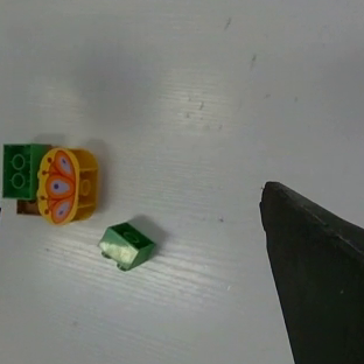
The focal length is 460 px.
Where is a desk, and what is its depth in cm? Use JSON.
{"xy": [287, 32], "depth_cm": 33.7}
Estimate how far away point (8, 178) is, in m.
0.397
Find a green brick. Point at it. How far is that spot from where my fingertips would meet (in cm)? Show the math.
Where the fingertips would meet: pixel (128, 191), depth ≈ 14.9 cm
Green brick: pixel (127, 244), depth ≈ 34.7 cm
Forward = object depth - fingertip depth = 34.7 - 14.9 = 19.8 cm
Right of the fingertips ≈ -0.7 cm
Down from the fingertips ≈ 6.5 cm
Total distance = √(forward² + right² + down²) = √(19.8² + (-0.7)² + 6.5²) = 20.9 cm
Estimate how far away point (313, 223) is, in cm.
10.4
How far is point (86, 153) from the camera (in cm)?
39.4
